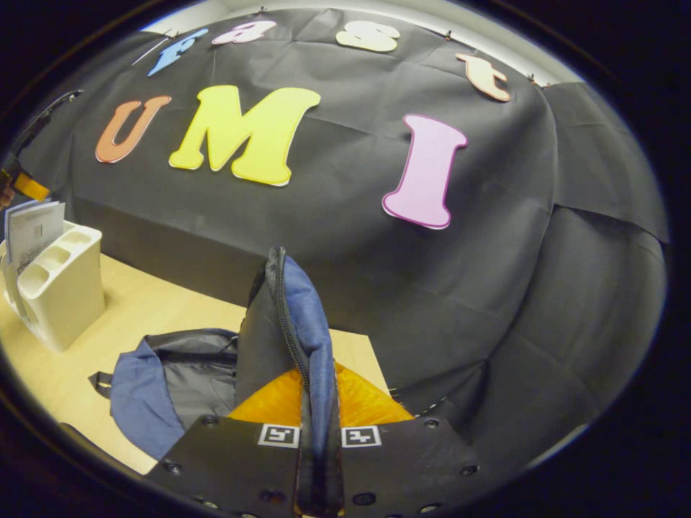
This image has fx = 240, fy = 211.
1. What distance separates the spot at [252, 178] from the spot at [397, 431] (mm)?
I get 566 millimetres.
2. What depth would a depth sensor at the camera report for the spot at [368, 242] (mm)?
524 millimetres from the camera.
3. what is distance of the spot at [252, 178] to the camera
(in mm)
Estimated at 492 millimetres.
4. distance camera the spot at [397, 431]
(in mm)
Around 59 millimetres.
5. which is deeper the spot at [212, 194] or the spot at [417, 387]
The spot at [417, 387] is more distant.
6. Find the depth of the spot at [408, 270]. (in mm)
Estimated at 550 millimetres.
7. how far away is the spot at [417, 387] from the spot at [364, 316]
(in mm)
It's about 333 millimetres.
8. Checking: how far is the spot at [364, 316] from my camera right now (mm)?
I'd say 593 millimetres.
